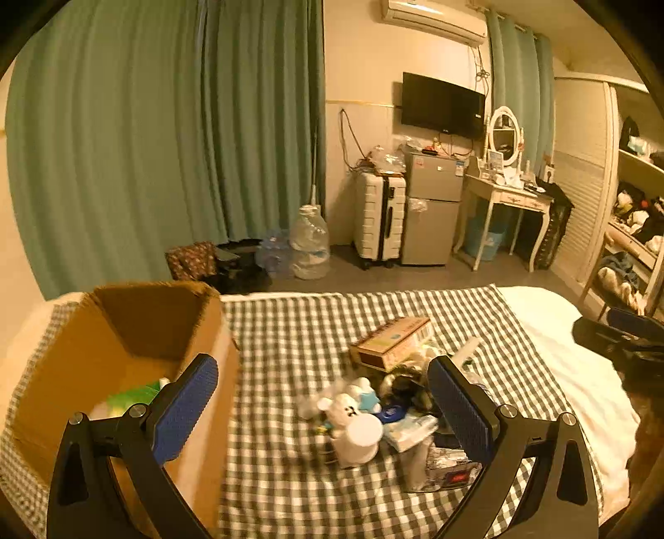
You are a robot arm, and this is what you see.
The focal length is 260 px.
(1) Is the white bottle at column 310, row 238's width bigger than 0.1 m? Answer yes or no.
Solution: yes
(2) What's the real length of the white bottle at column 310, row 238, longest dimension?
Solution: I'd put the white bottle at column 310, row 238 at 0.461 m.
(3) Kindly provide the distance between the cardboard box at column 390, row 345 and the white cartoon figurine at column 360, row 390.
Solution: roughly 0.071 m
